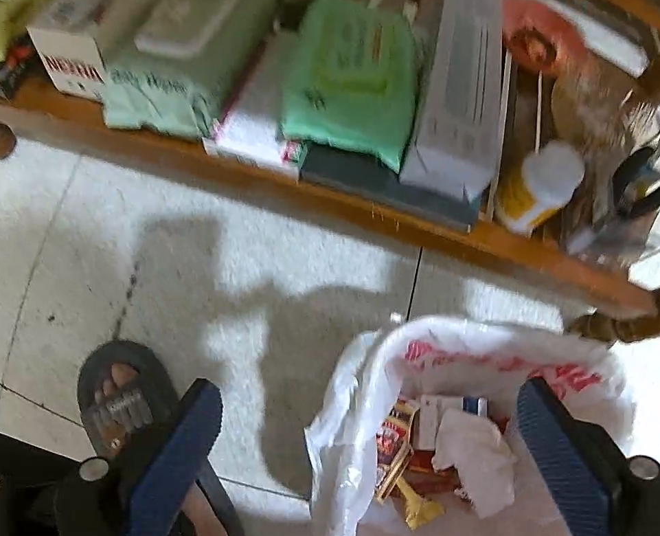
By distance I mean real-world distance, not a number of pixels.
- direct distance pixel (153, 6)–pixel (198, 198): 26 centimetres
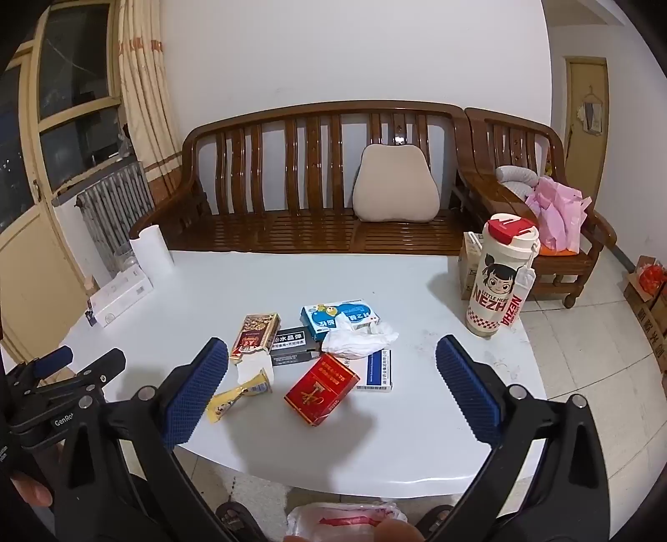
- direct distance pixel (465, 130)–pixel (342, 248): 87 centimetres
